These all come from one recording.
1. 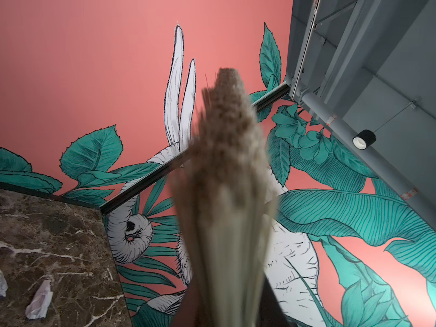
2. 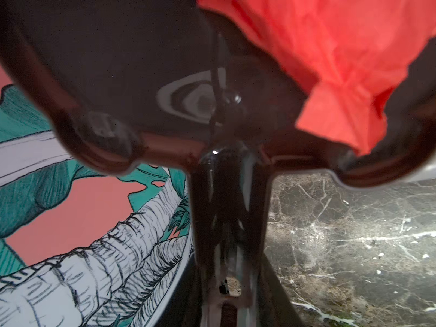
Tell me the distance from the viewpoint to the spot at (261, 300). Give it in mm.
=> 62 millimetres.
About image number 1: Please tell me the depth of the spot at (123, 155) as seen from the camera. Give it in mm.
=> 663 millimetres.
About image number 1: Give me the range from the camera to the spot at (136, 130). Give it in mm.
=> 615 millimetres.
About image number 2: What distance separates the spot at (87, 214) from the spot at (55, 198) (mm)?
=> 48 millimetres.
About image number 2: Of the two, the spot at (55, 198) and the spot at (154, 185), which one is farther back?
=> The spot at (154, 185).
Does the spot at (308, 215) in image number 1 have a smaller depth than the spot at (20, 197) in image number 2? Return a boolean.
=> False
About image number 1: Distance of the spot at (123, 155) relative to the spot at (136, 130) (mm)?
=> 107 millimetres.
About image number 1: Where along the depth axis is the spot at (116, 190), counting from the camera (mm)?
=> 770 millimetres.
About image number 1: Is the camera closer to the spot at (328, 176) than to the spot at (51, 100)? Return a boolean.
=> False
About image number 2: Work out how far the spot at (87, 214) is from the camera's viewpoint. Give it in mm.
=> 300 millimetres.
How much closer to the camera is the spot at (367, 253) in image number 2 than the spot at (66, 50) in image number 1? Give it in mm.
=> 68 millimetres.
